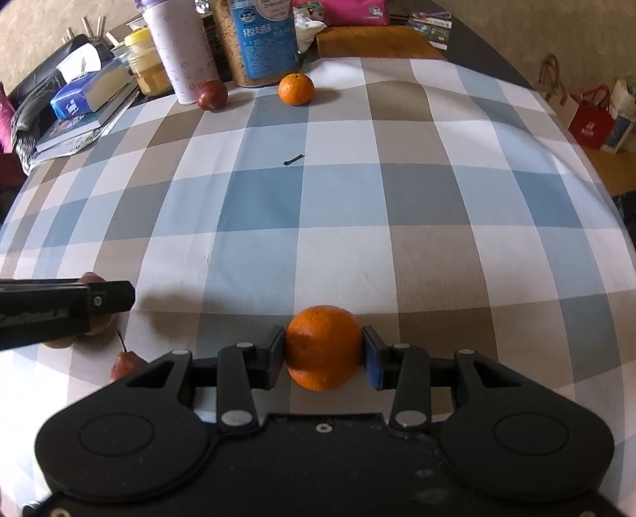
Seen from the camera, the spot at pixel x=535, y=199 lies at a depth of 212 mm.
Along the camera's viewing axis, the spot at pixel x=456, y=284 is 182 mm out.
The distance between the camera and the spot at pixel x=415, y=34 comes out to 359 mm.
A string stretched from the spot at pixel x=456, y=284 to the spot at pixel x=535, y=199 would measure 126 mm.
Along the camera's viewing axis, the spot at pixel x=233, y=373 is 76 mm out.
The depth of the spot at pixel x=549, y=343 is 155 mm.
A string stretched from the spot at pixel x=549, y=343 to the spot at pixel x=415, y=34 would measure 470 mm.
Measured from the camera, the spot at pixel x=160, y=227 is 222 mm away.
